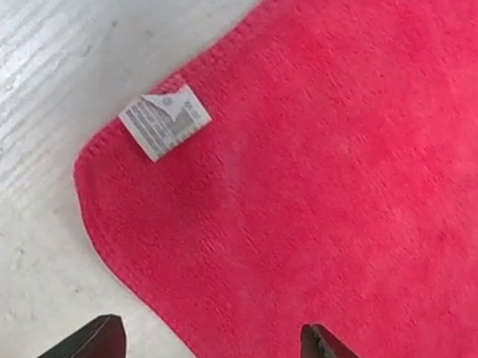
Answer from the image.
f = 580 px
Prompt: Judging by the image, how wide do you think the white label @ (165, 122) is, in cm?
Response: 2.5cm.

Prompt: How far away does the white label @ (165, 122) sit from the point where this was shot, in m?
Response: 0.196m.

